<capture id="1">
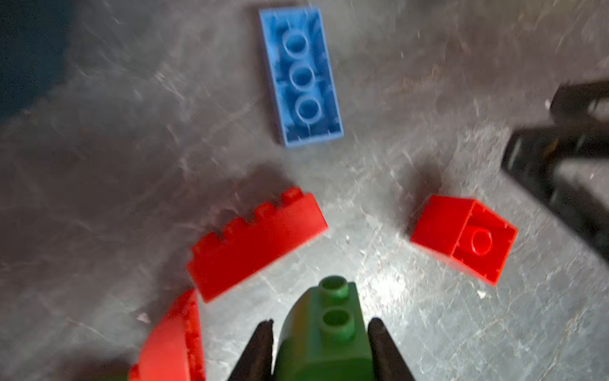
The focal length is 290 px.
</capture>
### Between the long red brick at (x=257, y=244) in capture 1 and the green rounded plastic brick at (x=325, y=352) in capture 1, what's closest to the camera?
The green rounded plastic brick

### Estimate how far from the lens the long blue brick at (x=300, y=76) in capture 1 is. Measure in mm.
149 millimetres

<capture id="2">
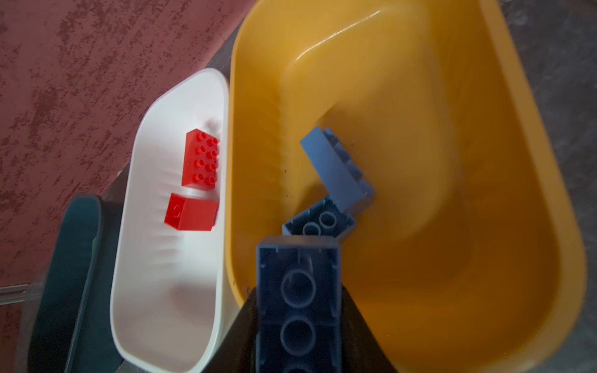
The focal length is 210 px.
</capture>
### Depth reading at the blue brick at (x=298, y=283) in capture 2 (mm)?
79 millimetres

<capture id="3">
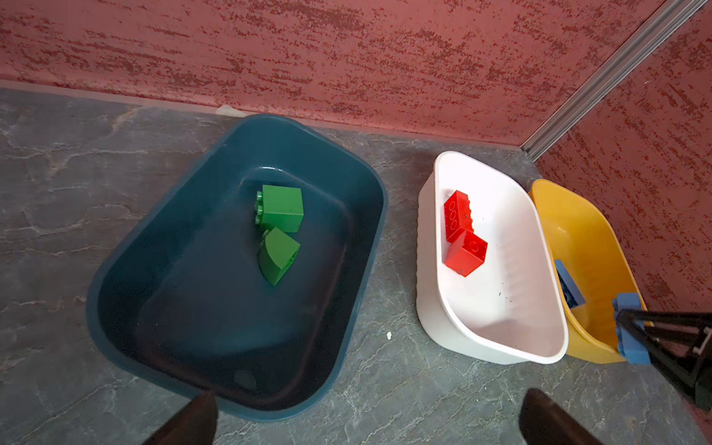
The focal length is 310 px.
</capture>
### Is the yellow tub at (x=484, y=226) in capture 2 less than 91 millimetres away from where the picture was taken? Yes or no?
No

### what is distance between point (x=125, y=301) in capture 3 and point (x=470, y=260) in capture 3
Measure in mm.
327 millimetres

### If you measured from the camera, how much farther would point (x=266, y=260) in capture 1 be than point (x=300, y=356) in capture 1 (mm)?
61 millimetres

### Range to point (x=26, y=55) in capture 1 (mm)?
140 millimetres

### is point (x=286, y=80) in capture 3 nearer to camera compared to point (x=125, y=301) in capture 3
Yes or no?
No

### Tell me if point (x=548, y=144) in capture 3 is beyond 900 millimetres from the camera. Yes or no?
No

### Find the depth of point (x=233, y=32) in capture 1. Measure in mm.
160 millimetres

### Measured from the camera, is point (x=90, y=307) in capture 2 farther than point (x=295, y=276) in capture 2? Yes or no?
Yes

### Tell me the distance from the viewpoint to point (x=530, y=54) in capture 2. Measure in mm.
131 millimetres

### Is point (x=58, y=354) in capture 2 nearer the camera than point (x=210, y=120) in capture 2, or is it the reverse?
Point (x=210, y=120) in capture 2

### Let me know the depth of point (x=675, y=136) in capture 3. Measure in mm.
488 millimetres

